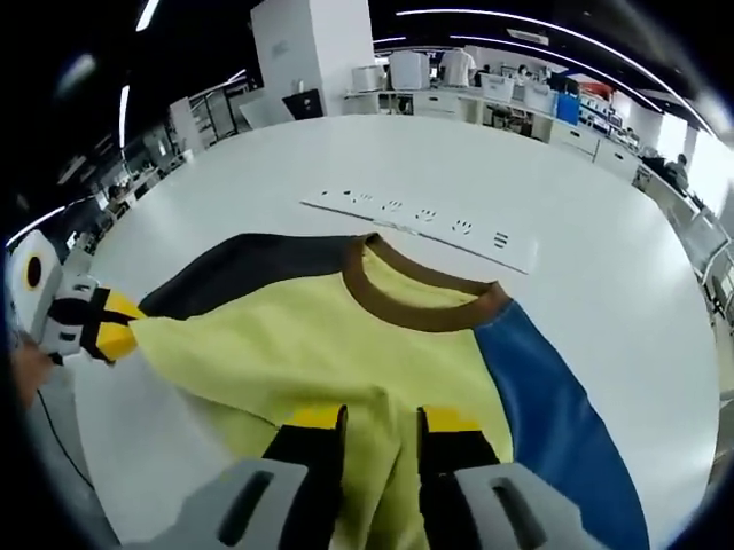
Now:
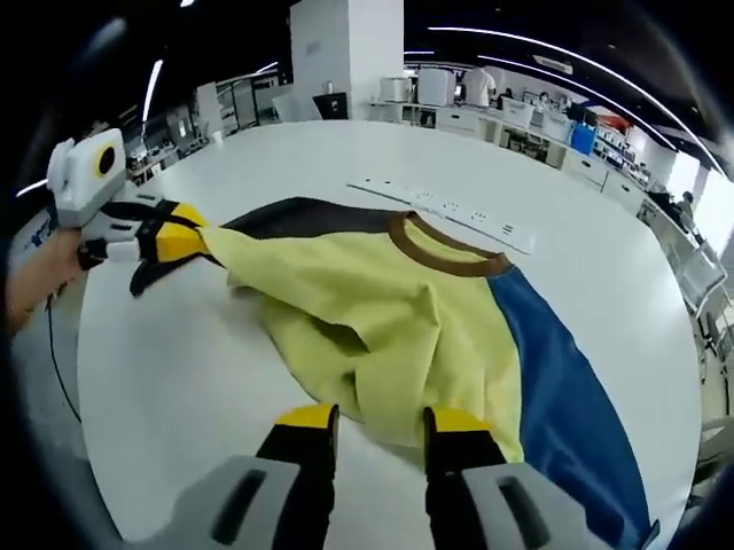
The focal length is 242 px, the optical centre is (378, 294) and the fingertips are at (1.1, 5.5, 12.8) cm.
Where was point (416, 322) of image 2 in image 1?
[373, 433]
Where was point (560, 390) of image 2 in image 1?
[564, 472]
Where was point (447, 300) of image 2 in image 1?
[416, 377]
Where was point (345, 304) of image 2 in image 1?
[292, 399]
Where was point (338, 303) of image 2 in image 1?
[284, 397]
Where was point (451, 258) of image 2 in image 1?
[424, 303]
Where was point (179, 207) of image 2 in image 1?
[110, 297]
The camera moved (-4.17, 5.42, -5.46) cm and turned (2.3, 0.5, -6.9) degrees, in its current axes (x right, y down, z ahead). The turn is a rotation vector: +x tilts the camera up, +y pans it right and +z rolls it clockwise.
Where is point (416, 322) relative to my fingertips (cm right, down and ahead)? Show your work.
In image 1: (373, 433)
Lens distortion: too large to triangulate
Depth by eye ≈ 15.5 cm
Right of the camera = (x - centre x) · depth / focal length = (416 - 378) · 15.5 / 242 = 2.4 cm
Down from the camera = (y - centre y) · depth / focal length = (322 - 294) · 15.5 / 242 = 1.8 cm
From the fingertips = (right, down, depth) - fingertips = (2.4, 1.8, 15.5) - (1.1, 5.5, 12.8) = (1.3, -3.7, 2.7) cm
Between the fingers? no
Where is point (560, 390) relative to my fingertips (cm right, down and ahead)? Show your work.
In image 1: (564, 472)
Lens distortion: too large to triangulate
Depth by eye ≈ 13.7 cm
Right of the camera ≈ 14.1 cm
Down from the camera ≈ 7.4 cm
From the fingertips = (right, down, depth) - fingertips = (14.1, 7.4, 13.7) - (1.1, 5.5, 12.8) = (13.0, 1.9, 0.9) cm
Between the fingers? no
